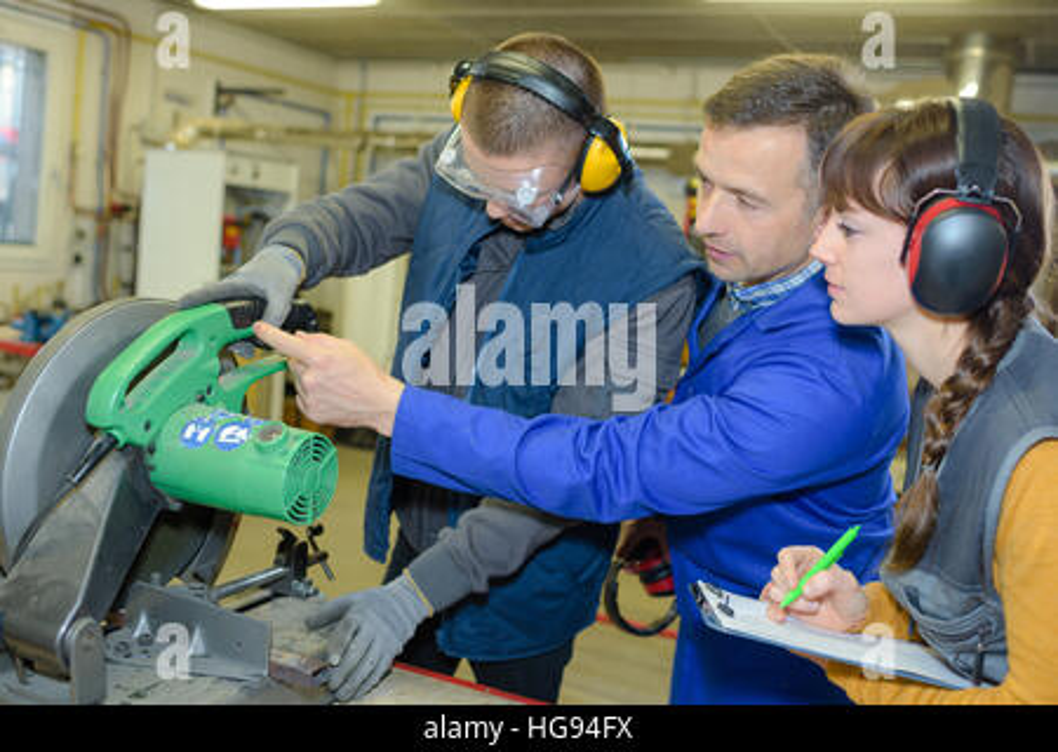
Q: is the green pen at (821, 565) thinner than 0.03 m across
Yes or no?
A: yes
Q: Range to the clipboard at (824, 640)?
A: about 1.31 m
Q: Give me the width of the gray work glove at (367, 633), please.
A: about 0.10 m
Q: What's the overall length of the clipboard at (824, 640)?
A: about 0.29 m
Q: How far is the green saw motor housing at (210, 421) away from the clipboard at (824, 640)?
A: about 0.71 m
